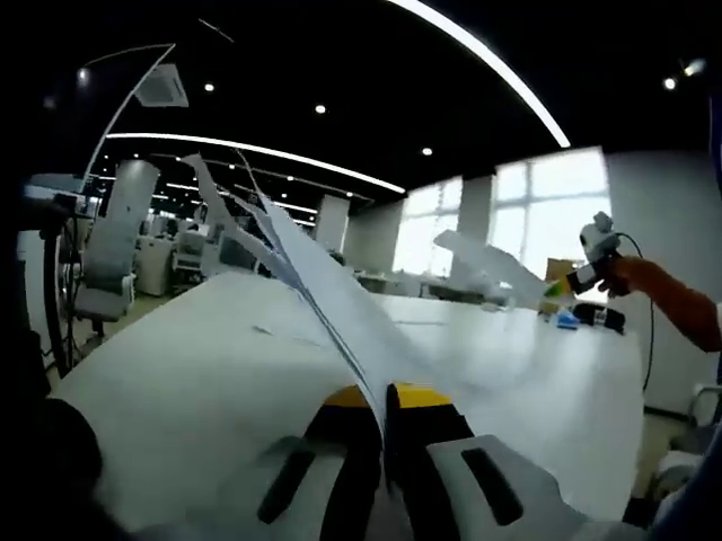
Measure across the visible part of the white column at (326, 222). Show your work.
True span: about 74.4 cm
Edge pixels: (317, 220), (345, 226)
Apparent span = sqrt((345 - 317)^2 + (226 - 220)^2) = 29 px
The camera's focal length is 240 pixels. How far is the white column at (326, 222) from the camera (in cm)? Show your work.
Depth = focal length * true span / apparent span = 240 * 74.4 / 29 = 615.7 cm
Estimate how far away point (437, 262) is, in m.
3.912
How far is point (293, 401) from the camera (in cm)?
16.8
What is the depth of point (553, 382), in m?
0.259
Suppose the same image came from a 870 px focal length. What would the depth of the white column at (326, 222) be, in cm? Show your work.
Depth = focal length * true span / apparent span = 870 * 74.4 / 29 = 2232.0 cm
